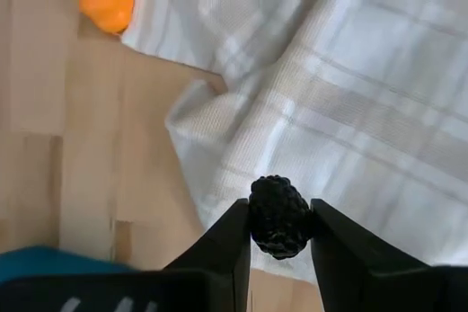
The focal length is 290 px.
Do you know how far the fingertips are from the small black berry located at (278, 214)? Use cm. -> 1.4 cm
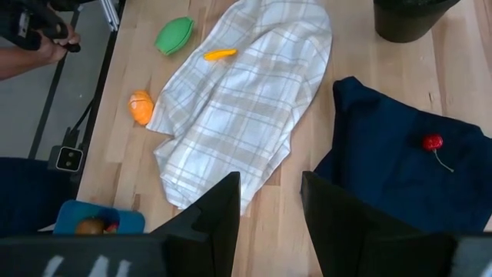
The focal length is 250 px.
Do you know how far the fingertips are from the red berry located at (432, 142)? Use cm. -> 30.9 cm
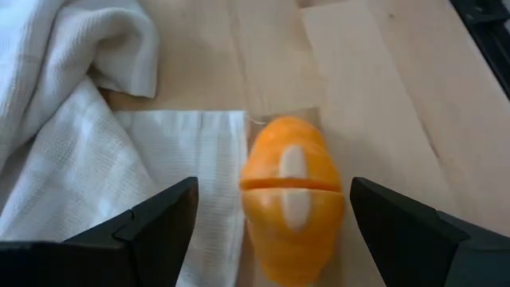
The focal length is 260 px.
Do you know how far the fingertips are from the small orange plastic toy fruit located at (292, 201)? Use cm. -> 1.7 cm
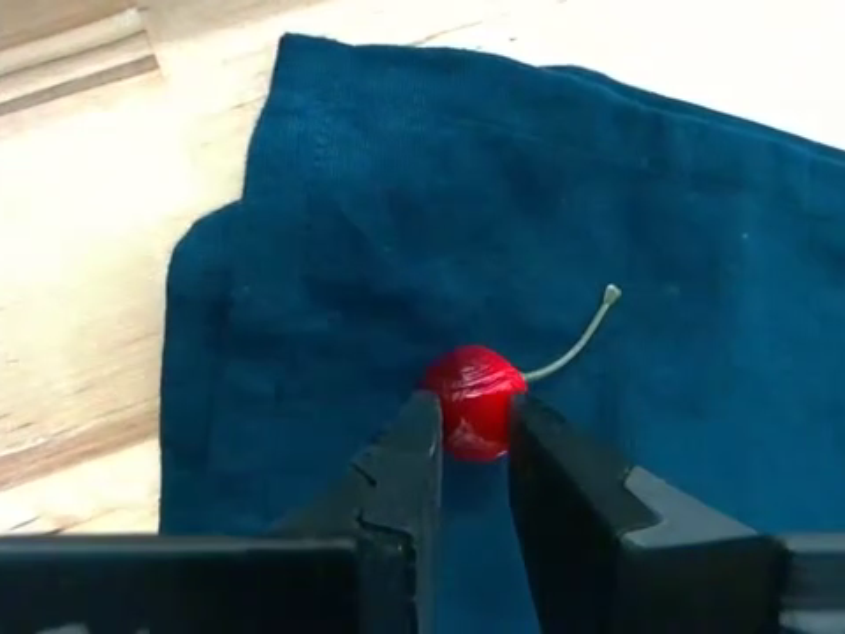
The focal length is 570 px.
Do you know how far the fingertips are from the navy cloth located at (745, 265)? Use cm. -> 7.1 cm
